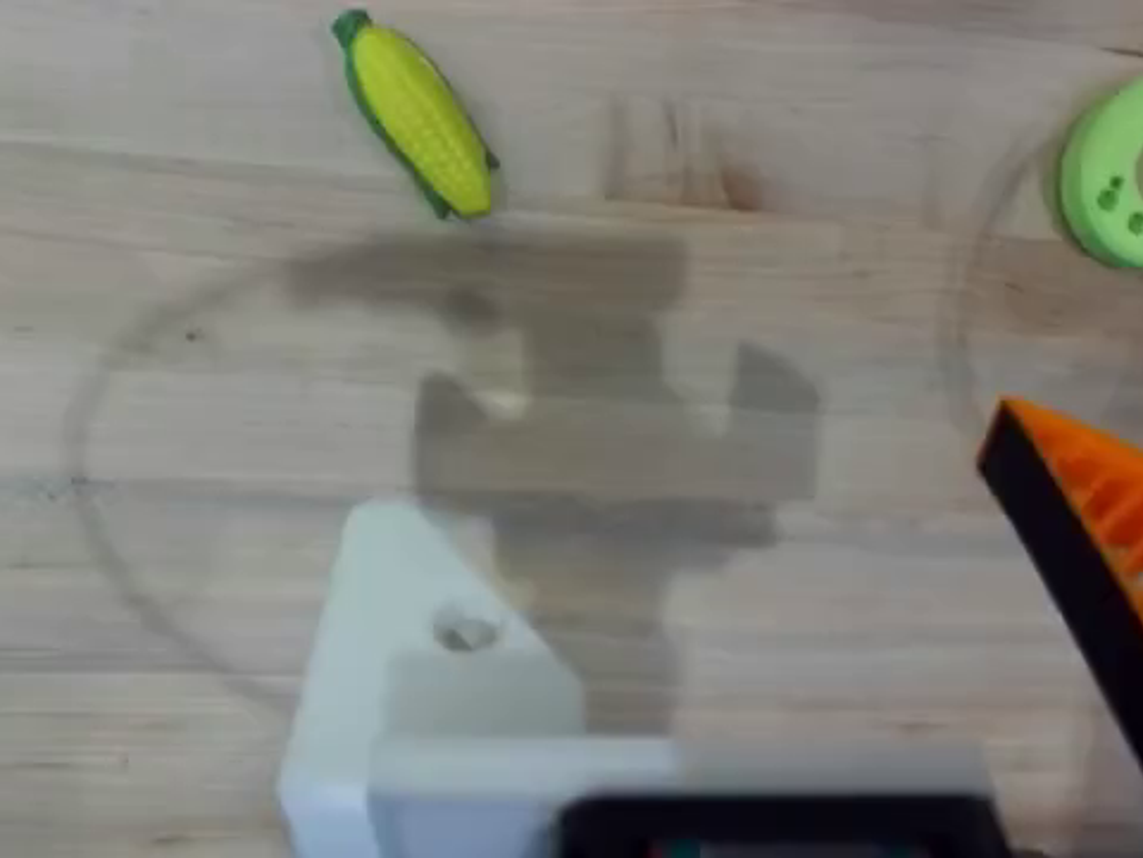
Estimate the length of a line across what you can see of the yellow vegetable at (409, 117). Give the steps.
True size ~ 3.8 cm
Endpoints: (381, 139), (452, 86)
Size in the image = sqrt((452 - 381)**2 + (139 - 86)**2) = 89 px
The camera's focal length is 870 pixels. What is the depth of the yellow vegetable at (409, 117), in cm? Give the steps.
Depth = focal length * true size / size in the image = 870 * 3.8 / 89 = 37.1 cm
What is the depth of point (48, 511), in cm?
37.8
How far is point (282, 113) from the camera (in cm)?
39.1
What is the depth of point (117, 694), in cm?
38.4
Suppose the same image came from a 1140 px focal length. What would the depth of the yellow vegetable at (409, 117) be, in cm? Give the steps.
Depth = focal length * true size / size in the image = 1140 * 3.8 / 89 = 48.7 cm
